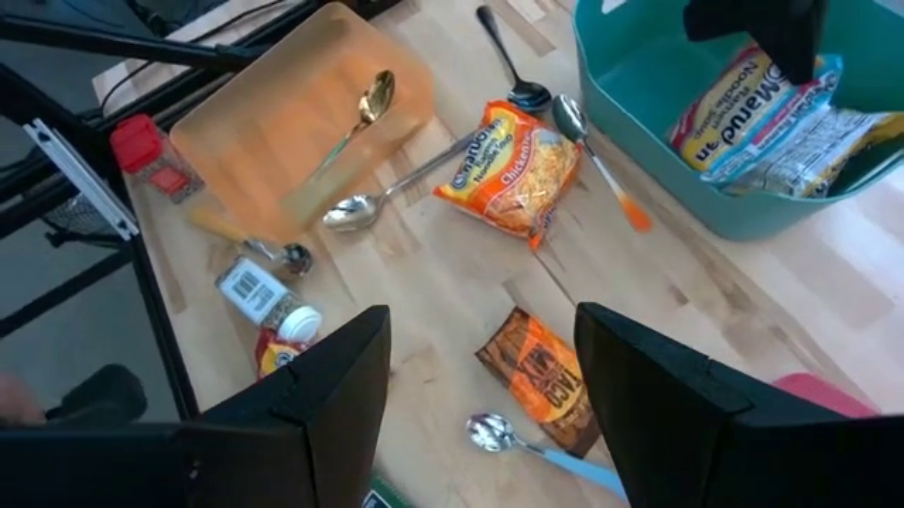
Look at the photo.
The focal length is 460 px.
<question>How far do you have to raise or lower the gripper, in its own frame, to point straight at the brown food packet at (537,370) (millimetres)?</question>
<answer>down: 182 mm</answer>
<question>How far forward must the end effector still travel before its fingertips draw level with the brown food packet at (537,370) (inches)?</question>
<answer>approx. 9.5 in</answer>
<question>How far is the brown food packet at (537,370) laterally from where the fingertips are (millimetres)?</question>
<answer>right: 65 mm</answer>
